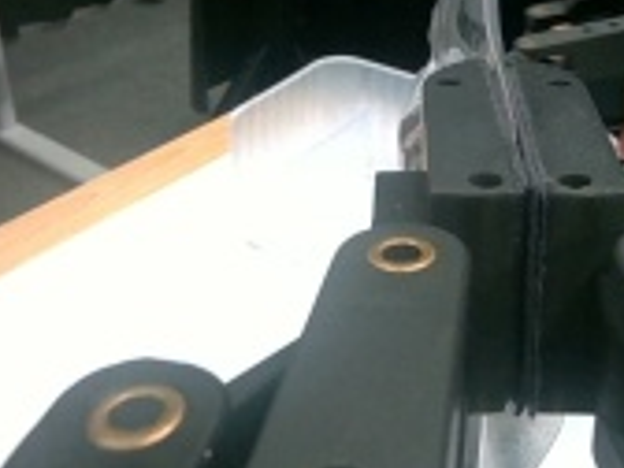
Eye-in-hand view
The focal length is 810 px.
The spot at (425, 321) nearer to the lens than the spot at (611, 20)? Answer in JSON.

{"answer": true}

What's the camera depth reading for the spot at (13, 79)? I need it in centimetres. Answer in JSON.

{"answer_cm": 219.4}

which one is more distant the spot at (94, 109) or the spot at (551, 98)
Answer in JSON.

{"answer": "spot at (94, 109)"}

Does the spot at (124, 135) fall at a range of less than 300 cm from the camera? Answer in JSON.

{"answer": true}

